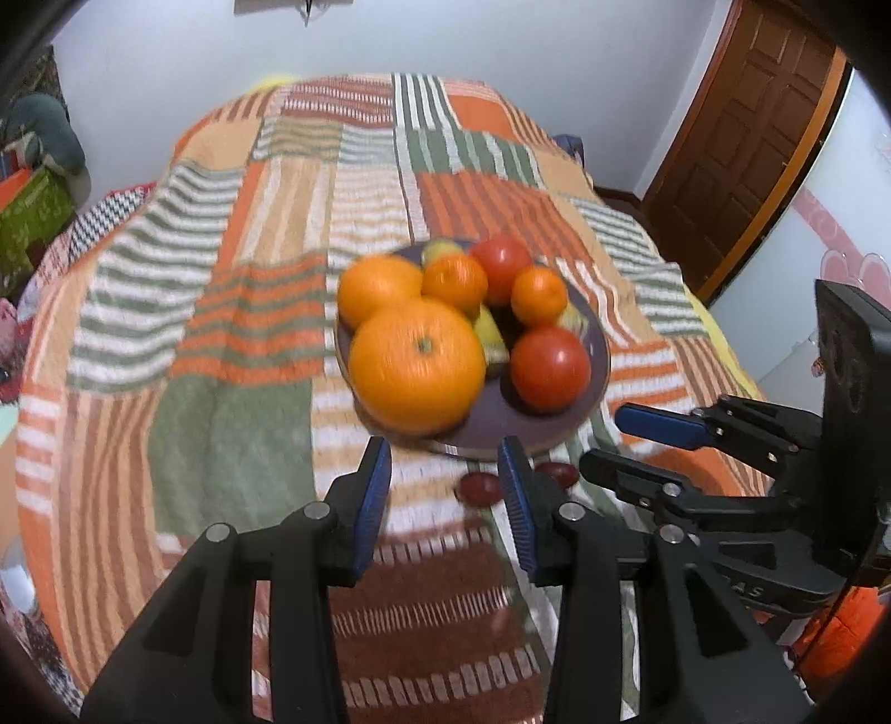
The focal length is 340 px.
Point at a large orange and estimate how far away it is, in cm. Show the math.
Location: (416, 365)
Edges: (353, 388), (481, 348)
Span in pixels = sqrt((481 - 353)^2 + (388 - 348)^2) = 134 px
True span ≈ 6.3 cm
Depth = focal length * true span / span in pixels = 340 * 6.3 / 134 = 16.0 cm
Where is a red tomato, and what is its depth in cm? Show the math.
Location: (549, 360)
Edges: (525, 333), (572, 402)
Span in pixels = sqrt((572 - 525)^2 + (402 - 333)^2) = 83 px
True span ≈ 4.8 cm
Depth = focal length * true span / span in pixels = 340 * 4.8 / 83 = 19.7 cm
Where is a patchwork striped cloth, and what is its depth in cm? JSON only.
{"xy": [187, 395], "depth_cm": 16.5}
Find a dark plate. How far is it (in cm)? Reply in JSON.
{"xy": [499, 413], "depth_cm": 20.7}
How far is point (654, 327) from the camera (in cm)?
29.7
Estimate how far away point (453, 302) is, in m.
0.182
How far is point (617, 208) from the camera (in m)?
1.799
